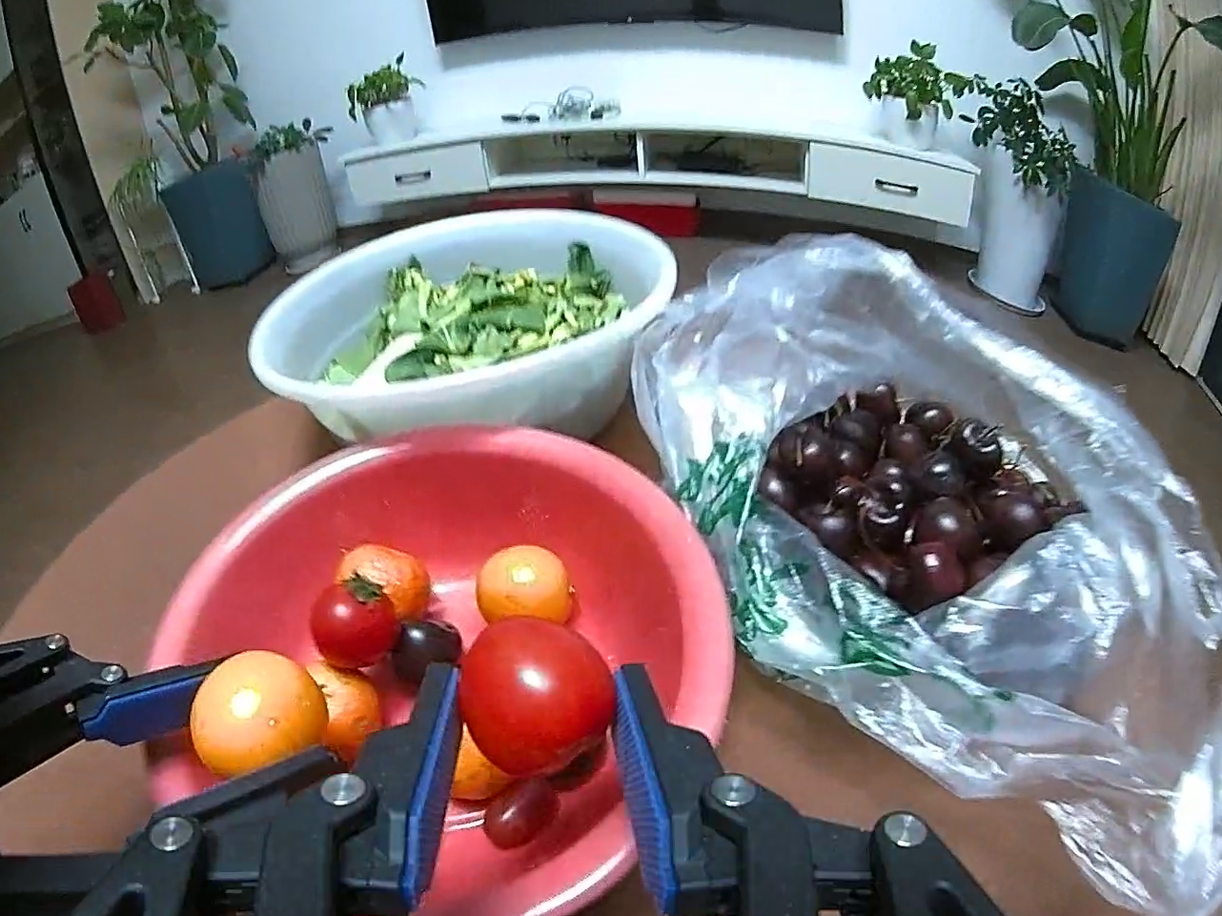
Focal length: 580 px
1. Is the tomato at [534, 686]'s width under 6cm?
yes
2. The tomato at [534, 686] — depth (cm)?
Roughly 11cm.
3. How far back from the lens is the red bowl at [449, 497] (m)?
0.24m.
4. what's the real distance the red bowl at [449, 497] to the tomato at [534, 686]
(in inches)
6in or so.
